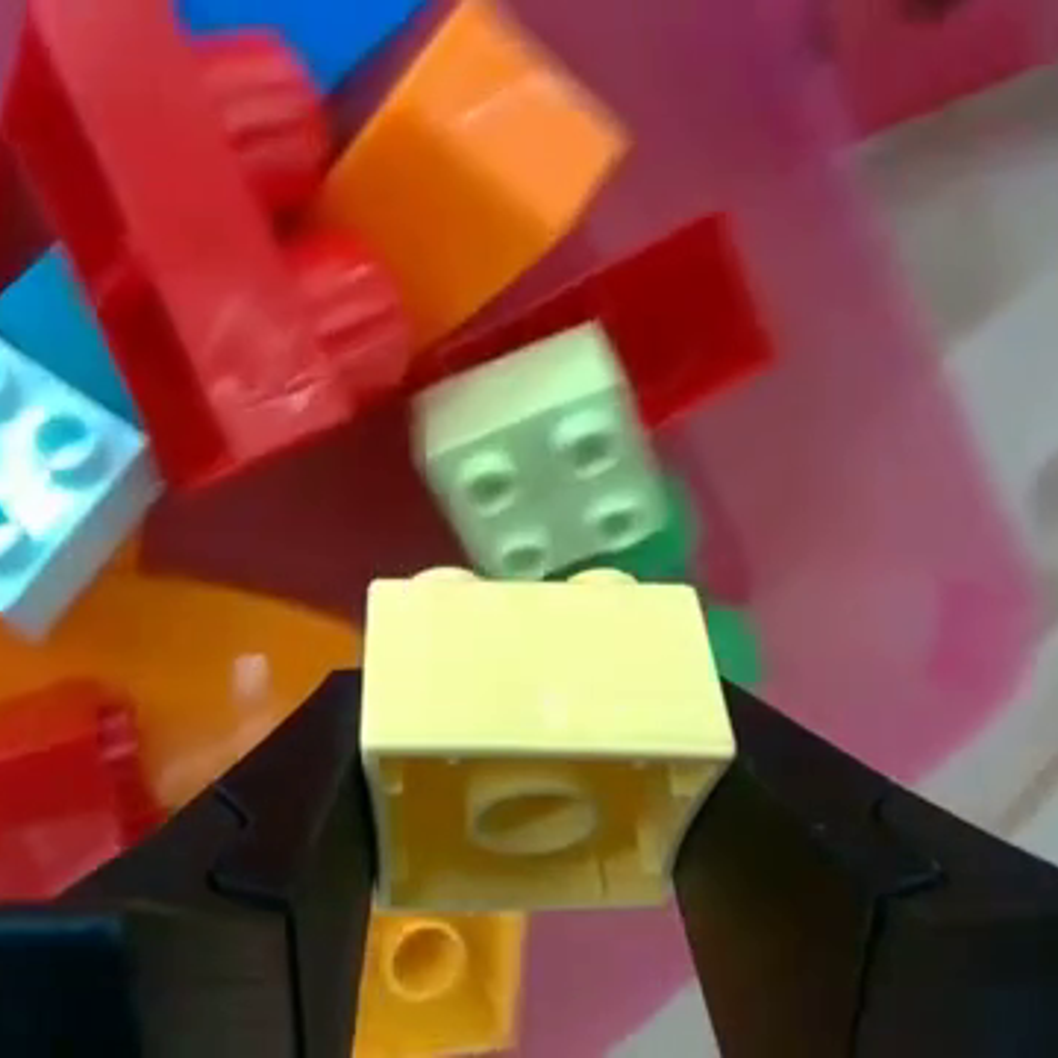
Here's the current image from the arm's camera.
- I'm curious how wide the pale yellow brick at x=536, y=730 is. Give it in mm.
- Close to 32 millimeters.
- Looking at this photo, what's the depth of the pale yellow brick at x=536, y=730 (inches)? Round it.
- The pale yellow brick at x=536, y=730 sits about 3 inches away.
